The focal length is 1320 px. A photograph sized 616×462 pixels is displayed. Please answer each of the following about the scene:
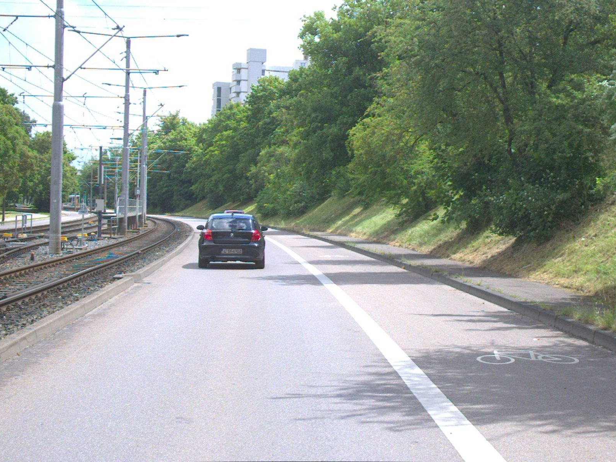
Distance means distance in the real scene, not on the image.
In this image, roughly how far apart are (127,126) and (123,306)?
52.9 meters

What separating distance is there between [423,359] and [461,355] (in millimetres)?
612

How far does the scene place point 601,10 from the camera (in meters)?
28.9

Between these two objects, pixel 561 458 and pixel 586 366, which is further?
pixel 586 366

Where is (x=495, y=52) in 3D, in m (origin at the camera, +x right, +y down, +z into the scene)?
(4.12, -3.90, 28.99)

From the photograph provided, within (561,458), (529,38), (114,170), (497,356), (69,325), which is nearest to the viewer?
(561,458)

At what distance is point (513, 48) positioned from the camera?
3081 centimetres

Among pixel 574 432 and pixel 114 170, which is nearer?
pixel 574 432

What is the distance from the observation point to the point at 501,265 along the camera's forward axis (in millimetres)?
30994

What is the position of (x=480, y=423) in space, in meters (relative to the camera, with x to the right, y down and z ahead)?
(1.26, 1.40, 9.66)

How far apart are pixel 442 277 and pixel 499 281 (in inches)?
137

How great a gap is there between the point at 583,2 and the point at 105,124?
1826 inches

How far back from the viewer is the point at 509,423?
31.7ft

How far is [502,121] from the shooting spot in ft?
99.4

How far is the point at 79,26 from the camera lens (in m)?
41.4

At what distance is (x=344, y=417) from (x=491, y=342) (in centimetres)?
585

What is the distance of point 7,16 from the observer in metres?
41.4

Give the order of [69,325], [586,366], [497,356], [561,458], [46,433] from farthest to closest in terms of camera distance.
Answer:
[69,325] → [497,356] → [586,366] → [46,433] → [561,458]

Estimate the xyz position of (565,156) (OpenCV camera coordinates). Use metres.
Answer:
(5.75, -1.66, 29.48)

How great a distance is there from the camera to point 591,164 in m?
29.3

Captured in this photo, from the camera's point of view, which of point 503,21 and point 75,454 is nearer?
point 75,454

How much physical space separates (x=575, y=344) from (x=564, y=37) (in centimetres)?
1553

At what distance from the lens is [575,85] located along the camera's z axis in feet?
94.4
